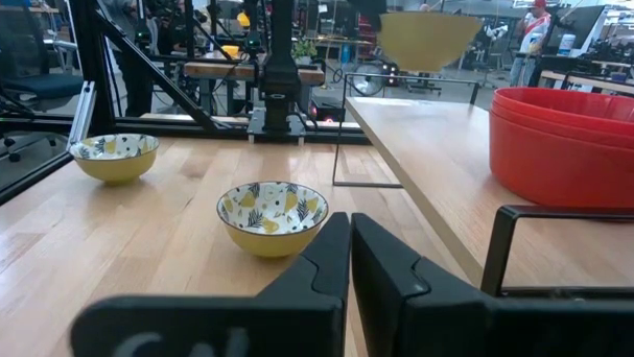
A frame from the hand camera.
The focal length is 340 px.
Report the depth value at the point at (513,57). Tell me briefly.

Maybe 317.4 centimetres.

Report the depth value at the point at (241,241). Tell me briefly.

Maybe 34.8 centimetres.

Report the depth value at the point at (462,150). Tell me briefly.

Maybe 32.0 centimetres.

